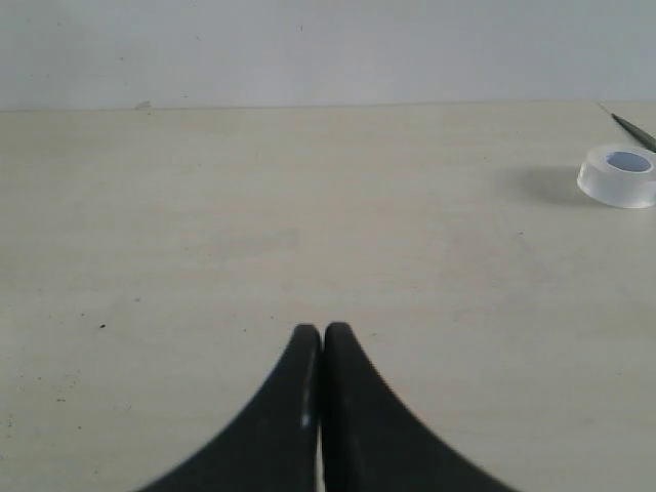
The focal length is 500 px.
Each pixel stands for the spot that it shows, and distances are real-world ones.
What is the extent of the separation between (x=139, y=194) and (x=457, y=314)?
33.3cm

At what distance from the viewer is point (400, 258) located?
426mm

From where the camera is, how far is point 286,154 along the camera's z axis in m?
0.590

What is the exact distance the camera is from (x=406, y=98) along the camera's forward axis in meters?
0.706

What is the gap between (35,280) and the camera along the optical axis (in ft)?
1.324

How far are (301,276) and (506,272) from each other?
167mm

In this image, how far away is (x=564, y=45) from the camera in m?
0.665

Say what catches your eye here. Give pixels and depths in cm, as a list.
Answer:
- beige table [257, 205]: 49.7 cm
- thin dark rod [634, 130]: 64.0 cm

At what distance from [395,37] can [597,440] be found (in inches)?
20.40

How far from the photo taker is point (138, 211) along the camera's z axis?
1.597 feet

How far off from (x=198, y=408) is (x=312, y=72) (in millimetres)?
492

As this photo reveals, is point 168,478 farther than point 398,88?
No

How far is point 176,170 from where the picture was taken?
0.557m

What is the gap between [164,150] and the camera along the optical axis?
598 millimetres

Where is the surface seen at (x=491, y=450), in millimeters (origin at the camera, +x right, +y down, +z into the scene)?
(92, 126, 284)

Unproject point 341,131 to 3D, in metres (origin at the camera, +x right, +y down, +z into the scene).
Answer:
(0.020, -0.118, 0.643)

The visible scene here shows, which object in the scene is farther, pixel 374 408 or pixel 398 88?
pixel 398 88

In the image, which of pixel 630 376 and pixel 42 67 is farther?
pixel 42 67
